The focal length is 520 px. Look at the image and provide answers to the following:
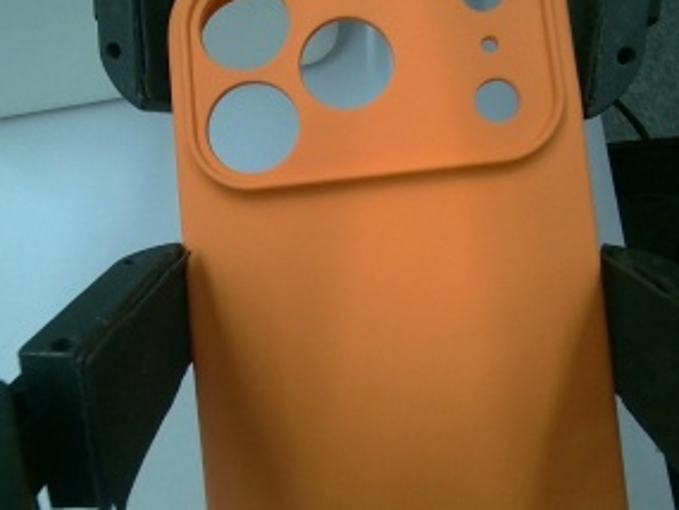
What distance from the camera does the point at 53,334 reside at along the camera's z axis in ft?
0.201

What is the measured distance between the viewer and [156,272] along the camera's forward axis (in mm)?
79

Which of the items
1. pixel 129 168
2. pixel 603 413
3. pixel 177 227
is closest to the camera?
pixel 603 413

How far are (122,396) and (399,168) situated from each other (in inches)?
2.05

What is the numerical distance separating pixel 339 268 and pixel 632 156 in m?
0.422

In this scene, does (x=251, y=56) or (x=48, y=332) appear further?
(x=251, y=56)

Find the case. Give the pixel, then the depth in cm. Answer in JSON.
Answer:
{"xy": [401, 351], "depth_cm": 8.4}

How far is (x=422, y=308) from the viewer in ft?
0.275

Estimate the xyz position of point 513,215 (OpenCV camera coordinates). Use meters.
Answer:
(0.028, -0.006, 0.083)

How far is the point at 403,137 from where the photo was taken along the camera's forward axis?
0.084m

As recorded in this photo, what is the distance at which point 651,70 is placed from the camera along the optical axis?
3.345ft

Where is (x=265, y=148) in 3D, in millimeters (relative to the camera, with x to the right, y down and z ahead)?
(-39, -55, 267)

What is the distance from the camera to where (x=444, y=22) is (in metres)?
0.085

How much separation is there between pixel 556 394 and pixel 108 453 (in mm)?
65

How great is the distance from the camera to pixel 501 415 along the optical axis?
0.082m

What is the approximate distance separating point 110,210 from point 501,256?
0.245 meters

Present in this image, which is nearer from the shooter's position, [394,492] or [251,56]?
[394,492]

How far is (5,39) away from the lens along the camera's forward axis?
26.1cm
